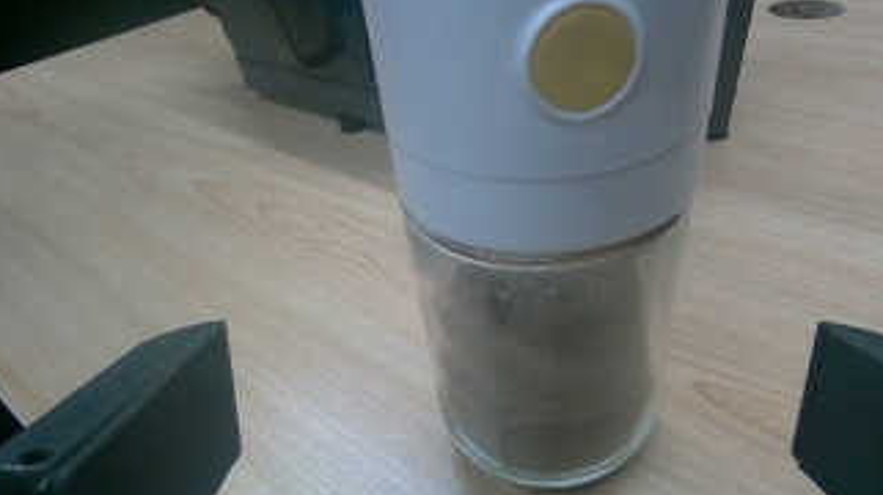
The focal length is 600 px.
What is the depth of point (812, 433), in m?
0.088
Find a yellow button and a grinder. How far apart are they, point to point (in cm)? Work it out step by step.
Yellow button: at (584, 48), depth ≈ 8.0 cm
Grinder: at (548, 67), depth ≈ 8.2 cm
Difference in the image plane ≈ 0.5 cm
Depth difference = 8.2 − 8.0 = 0.2 cm
Straight-line distance = √(difference in the image plane² + depth difference²) = √(0.5² + 0.2²) = 0.5 cm
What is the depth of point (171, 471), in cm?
7.3
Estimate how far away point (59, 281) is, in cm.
25.5
